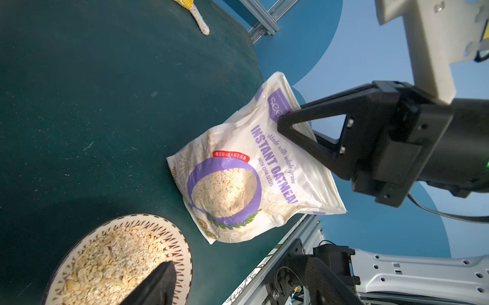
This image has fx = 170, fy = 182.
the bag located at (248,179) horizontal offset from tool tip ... 8 millimetres right
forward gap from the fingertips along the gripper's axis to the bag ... 95 millimetres
